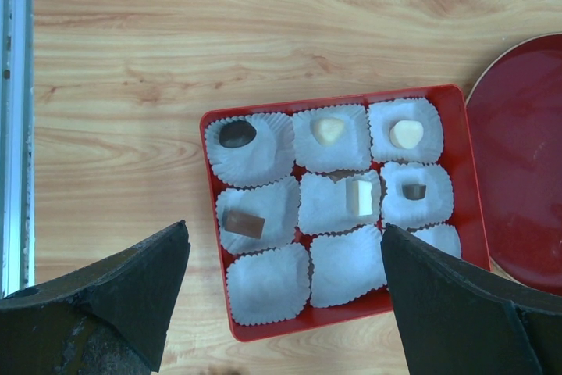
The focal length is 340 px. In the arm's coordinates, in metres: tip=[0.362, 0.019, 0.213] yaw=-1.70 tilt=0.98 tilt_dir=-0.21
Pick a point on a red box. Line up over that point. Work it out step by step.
Red box: at (372, 304)
Where the gripper would land: (263, 224)
Offset right in the image ≈ 0.107 m
Offset up in the image ≈ -0.077 m
Image right, in the arm's axes = (cos(yaw), sin(yaw)) = (cos(-1.70), sin(-1.70)) = (-0.129, -0.992)
Image up, in the arm's axes = (-sin(yaw), cos(yaw)) = (0.992, -0.129)
Move = offset right · image right + offset up · image up = 0.107 · (-0.129, -0.992) + (-0.077) · (0.992, -0.129) = (-0.090, -0.096) m
New position = tip + move = (0.362, 0.019) + (-0.090, -0.096) = (0.272, -0.077) m
Distance to move = √((-0.090)² + (-0.096)²) = 0.132 m
Already lined up (within 0.02 m)? 0.132 ≥ 0.02, so no
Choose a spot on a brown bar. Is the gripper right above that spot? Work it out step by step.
Brown bar: at (243, 224)
Where the gripper would land: (263, 224)
Offset right in the image ≈ -0.019 m
Offset up in the image ≈ 0.000 m
Image right, in the arm's axes = (cos(yaw), sin(yaw)) = (cos(-1.70), sin(-1.70)) = (-0.129, -0.992)
Image up, in the arm's axes = (-sin(yaw), cos(yaw)) = (0.992, -0.129)
Move = offset right · image right + offset up · image up = -0.019 · (-0.129, -0.992) + 0.000 · (0.992, -0.129) = (0.002, 0.019) m
New position = tip + move = (0.362, 0.019) + (0.002, 0.019) = (0.364, 0.038) m
Distance to move = √(0.002² + 0.019²) = 0.019 m
Lined up (within 0.02 m)? 0.019 < 0.02, so yes
